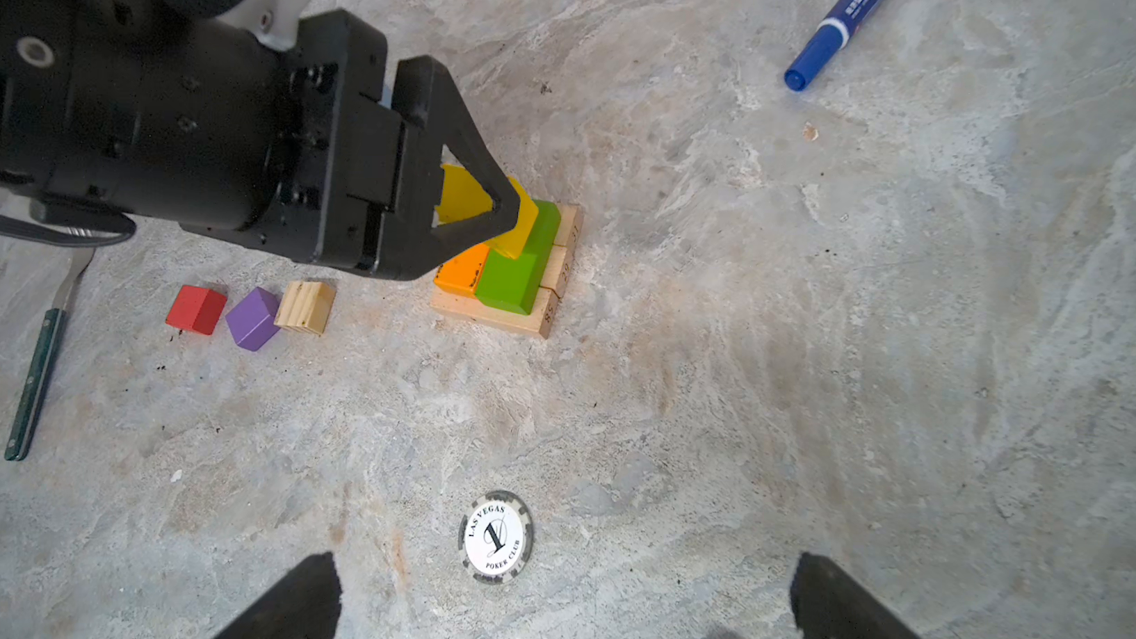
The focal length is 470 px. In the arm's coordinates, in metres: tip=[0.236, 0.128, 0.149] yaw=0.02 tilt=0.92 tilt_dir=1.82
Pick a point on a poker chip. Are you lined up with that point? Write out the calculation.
Poker chip: pixel (496, 537)
Where the gripper would land if it went straight down: (643, 559)
Offset right in the picture ≈ -0.073 m
Offset up in the picture ≈ 0.009 m
Picture right, in the arm's axes = (cos(yaw), sin(yaw)) = (cos(0.02), sin(0.02)) = (1.000, 0.020)
Picture up, in the arm's axes = (-sin(yaw), cos(yaw)) = (-0.020, 1.000)
Move = offset right · picture right + offset up · picture up = -0.073 · (1.000, 0.020) + 0.009 · (-0.020, 1.000) = (-0.073, 0.008) m
New position = tip + move = (0.236, 0.128) + (-0.073, 0.008) = (0.163, 0.136) m
Length of the move = √((-0.073)² + 0.008²) = 0.073 m
Lined up (within 0.02 m)? 0.073 ≥ 0.02, so no
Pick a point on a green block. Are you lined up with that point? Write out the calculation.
Green block: pixel (509, 279)
Where the gripper would land if it went straight down: (643, 559)
Offset right in the picture ≈ -0.057 m
Offset up in the picture ≈ 0.129 m
Picture right, in the arm's axes = (cos(yaw), sin(yaw)) = (cos(0.02), sin(0.02)) = (1.000, 0.020)
Picture up, in the arm's axes = (-sin(yaw), cos(yaw)) = (-0.020, 1.000)
Move = offset right · picture right + offset up · picture up = -0.057 · (1.000, 0.020) + 0.129 · (-0.020, 1.000) = (-0.060, 0.128) m
New position = tip + move = (0.236, 0.128) + (-0.060, 0.128) = (0.176, 0.256) m
Length of the move = √((-0.060)² + 0.128²) = 0.141 m
Lined up (within 0.02 m)? 0.141 ≥ 0.02, so no
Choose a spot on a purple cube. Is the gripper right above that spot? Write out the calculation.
Purple cube: pixel (249, 320)
Where the gripper would land if it went straight down: (643, 559)
Offset right in the picture ≈ -0.253 m
Offset up in the picture ≈ 0.138 m
Picture right, in the arm's axes = (cos(yaw), sin(yaw)) = (cos(0.02), sin(0.02)) = (1.000, 0.020)
Picture up, in the arm's axes = (-sin(yaw), cos(yaw)) = (-0.020, 1.000)
Move = offset right · picture right + offset up · picture up = -0.253 · (1.000, 0.020) + 0.138 · (-0.020, 1.000) = (-0.256, 0.133) m
New position = tip + move = (0.236, 0.128) + (-0.256, 0.133) = (-0.020, 0.261) m
Length of the move = √((-0.256)² + 0.133²) = 0.288 m
Lined up (within 0.02 m)? 0.288 ≥ 0.02, so no
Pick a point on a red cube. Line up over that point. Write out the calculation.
Red cube: pixel (199, 305)
Where the gripper would land if it went straight down: (643, 559)
Offset right in the picture ≈ -0.305 m
Offset up in the picture ≈ 0.156 m
Picture right, in the arm's axes = (cos(yaw), sin(yaw)) = (cos(0.02), sin(0.02)) = (1.000, 0.020)
Picture up, in the arm's axes = (-sin(yaw), cos(yaw)) = (-0.020, 1.000)
Move = offset right · picture right + offset up · picture up = -0.305 · (1.000, 0.020) + 0.156 · (-0.020, 1.000) = (-0.308, 0.150) m
New position = tip + move = (0.236, 0.128) + (-0.308, 0.150) = (-0.072, 0.278) m
Length of the move = √((-0.308)² + 0.150²) = 0.343 m
Already lined up (within 0.02 m)? 0.343 ≥ 0.02, so no
